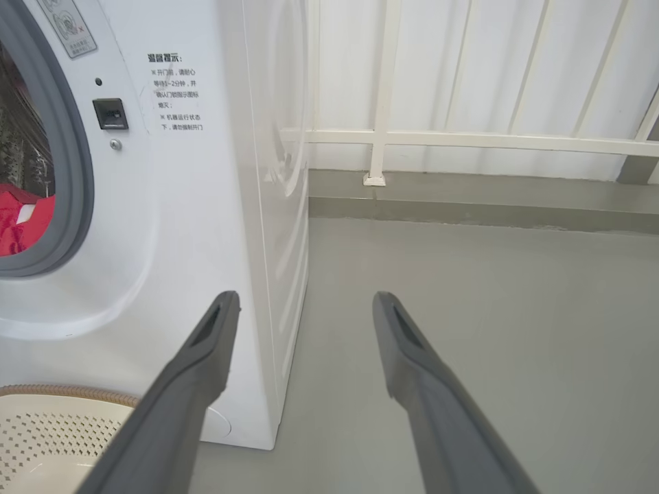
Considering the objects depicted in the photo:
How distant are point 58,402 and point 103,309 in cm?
18.2

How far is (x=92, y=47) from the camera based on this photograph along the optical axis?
0.700ft

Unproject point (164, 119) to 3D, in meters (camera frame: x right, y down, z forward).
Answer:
(-0.109, -0.085, 0.218)

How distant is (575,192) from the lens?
1161 mm

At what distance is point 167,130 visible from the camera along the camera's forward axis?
0.22 meters

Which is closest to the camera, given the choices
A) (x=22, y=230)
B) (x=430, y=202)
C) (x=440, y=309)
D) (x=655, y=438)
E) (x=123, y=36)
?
(x=123, y=36)

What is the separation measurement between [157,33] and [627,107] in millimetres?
1458

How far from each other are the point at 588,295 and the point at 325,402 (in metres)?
0.67

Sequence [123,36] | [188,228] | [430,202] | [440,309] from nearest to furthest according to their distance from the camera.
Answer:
[123,36]
[188,228]
[440,309]
[430,202]

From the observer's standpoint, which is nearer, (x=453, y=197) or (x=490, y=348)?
(x=490, y=348)

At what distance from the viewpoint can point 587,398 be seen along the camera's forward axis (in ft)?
1.89

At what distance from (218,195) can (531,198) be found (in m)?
1.11

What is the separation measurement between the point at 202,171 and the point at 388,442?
18.31 inches

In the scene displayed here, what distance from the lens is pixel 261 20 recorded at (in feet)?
0.89

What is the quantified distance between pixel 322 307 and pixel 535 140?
853 millimetres

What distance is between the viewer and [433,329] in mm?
699

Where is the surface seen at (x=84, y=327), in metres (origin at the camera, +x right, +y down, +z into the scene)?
(-0.271, 0.088, 0.339)

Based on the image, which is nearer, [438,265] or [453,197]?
[438,265]

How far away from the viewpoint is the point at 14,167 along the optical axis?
544mm

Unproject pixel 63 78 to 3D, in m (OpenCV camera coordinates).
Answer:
(-0.189, -0.121, 0.226)

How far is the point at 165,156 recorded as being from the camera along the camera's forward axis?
23.1 centimetres

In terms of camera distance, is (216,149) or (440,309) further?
(440,309)

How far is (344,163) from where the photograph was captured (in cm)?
124.5
